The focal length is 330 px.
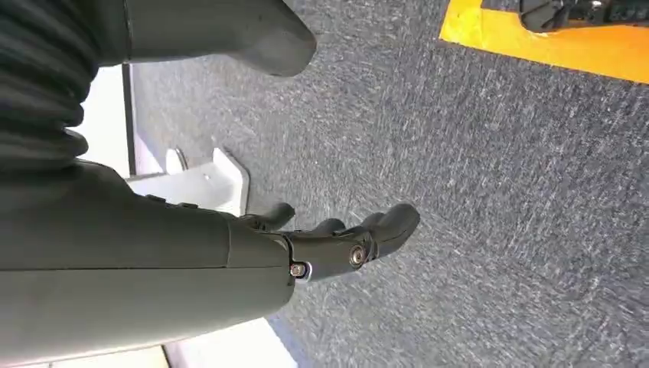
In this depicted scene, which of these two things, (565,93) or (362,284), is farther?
(362,284)

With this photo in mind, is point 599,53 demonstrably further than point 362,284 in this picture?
No

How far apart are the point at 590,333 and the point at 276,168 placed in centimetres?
96.1

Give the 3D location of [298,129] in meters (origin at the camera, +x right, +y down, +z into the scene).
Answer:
(-0.087, -0.184, 1.068)

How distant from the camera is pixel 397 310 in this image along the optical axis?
838 mm

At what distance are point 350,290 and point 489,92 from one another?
0.650m

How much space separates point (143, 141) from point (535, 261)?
10.228 ft

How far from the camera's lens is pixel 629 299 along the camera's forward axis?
0.480m

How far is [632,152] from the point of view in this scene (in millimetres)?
452

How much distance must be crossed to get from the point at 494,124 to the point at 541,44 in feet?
0.459

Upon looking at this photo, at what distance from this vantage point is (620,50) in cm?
44.7

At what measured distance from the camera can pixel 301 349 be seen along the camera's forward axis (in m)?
1.252

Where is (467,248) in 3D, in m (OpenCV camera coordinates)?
(0.287, 0.125, 0.663)

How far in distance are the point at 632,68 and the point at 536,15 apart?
0.148 meters

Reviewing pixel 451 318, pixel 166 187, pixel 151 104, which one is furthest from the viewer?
pixel 151 104

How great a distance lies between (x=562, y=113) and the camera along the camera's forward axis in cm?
50.5

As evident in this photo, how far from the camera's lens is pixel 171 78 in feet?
6.760

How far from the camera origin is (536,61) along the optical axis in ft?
1.717

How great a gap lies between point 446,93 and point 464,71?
5.1cm

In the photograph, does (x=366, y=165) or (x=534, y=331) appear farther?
(x=366, y=165)

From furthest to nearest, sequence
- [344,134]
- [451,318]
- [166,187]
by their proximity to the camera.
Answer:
[166,187], [344,134], [451,318]

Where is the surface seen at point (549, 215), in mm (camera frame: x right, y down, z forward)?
(370, 47, 540)

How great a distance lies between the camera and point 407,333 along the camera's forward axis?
32.46 inches
